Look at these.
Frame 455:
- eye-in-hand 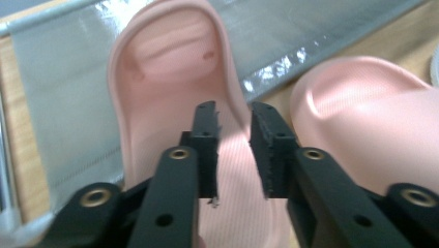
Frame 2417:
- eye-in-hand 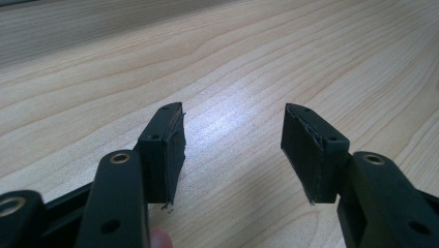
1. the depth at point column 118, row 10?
152 mm
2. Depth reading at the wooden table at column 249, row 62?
159 mm
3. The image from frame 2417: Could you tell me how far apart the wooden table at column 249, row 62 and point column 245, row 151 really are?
67 mm
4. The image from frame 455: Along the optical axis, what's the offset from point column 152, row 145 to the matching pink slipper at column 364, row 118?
-36 mm
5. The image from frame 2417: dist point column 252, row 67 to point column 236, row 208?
94 mm
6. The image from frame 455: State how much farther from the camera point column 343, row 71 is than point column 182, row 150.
90 mm
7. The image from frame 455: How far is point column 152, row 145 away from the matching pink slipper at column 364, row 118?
137 mm
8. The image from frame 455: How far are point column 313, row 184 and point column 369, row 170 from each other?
86 mm
